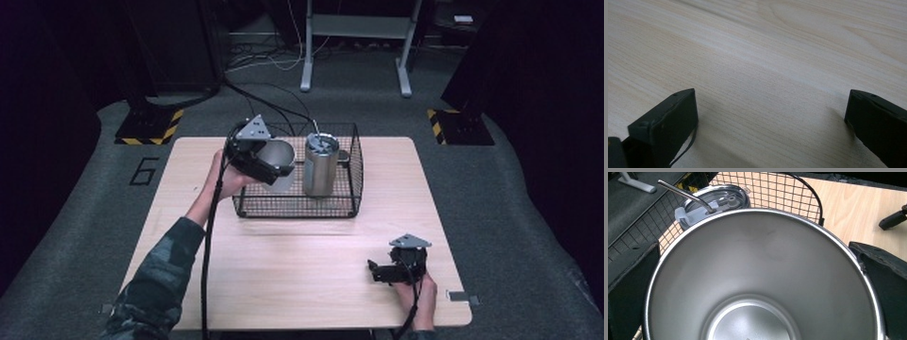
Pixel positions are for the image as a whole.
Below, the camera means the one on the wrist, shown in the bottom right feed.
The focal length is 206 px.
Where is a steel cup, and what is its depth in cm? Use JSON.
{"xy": [763, 282], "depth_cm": 11.1}
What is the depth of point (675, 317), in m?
0.089
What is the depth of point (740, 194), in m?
0.244
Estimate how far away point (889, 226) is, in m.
0.369
